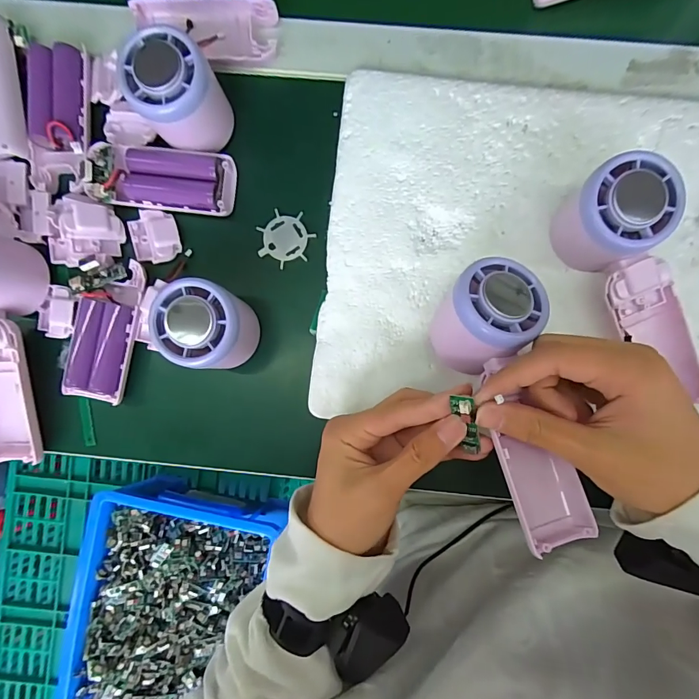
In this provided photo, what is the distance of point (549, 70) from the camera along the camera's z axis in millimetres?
305

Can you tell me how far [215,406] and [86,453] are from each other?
102 mm

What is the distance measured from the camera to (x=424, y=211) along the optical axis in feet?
0.972

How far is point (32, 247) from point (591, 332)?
0.410 meters

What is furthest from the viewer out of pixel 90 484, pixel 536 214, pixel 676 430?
pixel 90 484

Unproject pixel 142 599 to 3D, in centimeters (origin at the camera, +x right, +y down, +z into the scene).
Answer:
(-28.1, 34.5, 53.9)

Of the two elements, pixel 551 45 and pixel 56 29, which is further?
pixel 56 29

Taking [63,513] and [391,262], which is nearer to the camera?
[391,262]

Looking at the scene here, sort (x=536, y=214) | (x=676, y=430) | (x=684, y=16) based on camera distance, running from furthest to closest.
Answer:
(x=684, y=16) → (x=536, y=214) → (x=676, y=430)

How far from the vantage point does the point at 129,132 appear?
33.0 cm

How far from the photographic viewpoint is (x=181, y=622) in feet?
1.751

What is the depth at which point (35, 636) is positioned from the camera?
0.674 meters

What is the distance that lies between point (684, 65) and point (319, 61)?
0.858ft

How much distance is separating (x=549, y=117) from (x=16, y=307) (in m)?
0.402

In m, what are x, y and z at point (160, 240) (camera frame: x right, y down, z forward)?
(-0.137, -0.077, 0.316)

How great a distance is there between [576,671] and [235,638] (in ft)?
0.717

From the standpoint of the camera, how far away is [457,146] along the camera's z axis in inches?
11.62

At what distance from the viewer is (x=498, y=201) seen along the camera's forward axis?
0.950ft

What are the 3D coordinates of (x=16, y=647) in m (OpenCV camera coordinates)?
(-0.550, 0.499, 0.660)

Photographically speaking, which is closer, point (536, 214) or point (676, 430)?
point (676, 430)

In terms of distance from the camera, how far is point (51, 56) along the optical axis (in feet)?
1.060

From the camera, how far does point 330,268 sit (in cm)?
30.0

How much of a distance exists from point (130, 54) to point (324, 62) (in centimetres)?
12.6
